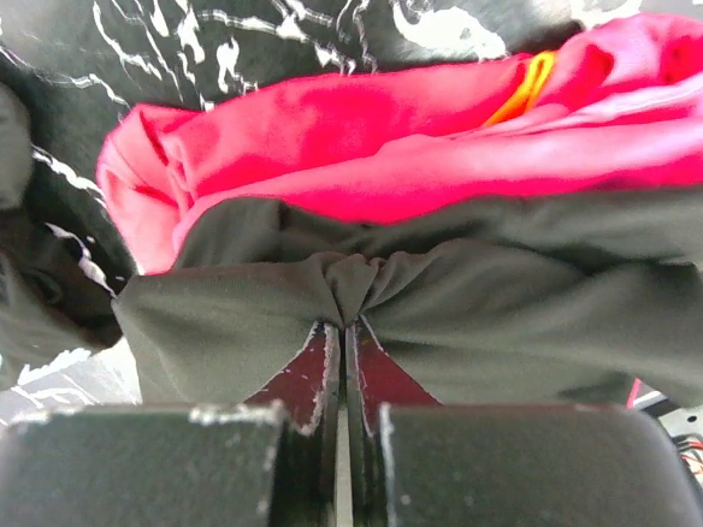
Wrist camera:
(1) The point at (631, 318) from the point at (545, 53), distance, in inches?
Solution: 4.7 inches
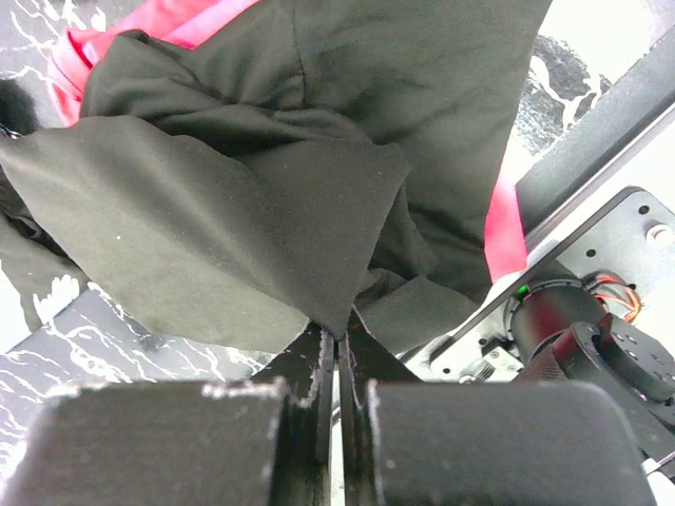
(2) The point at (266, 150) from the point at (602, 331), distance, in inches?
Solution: 7.8 inches
